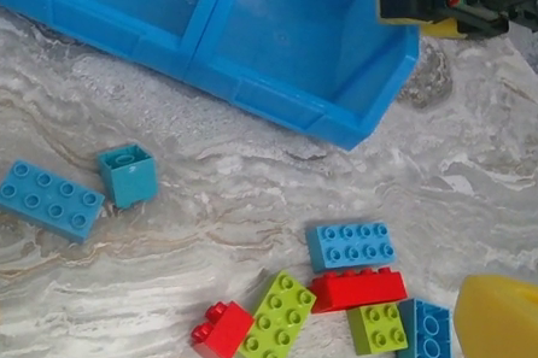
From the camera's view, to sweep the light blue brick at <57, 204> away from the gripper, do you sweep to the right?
No.

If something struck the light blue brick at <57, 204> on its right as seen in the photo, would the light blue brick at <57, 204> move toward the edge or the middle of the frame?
The edge.

